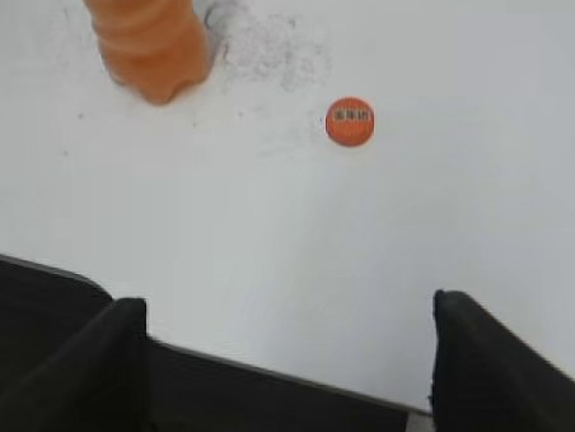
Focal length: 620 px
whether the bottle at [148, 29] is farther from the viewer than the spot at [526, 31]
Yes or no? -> no
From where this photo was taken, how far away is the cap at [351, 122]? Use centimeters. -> 36.4 centimeters
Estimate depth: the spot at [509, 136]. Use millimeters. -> 374 millimeters
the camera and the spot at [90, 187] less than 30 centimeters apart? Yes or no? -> no
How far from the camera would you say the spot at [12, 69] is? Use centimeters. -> 39.2 centimeters
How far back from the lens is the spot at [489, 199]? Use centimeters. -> 35.7 centimeters
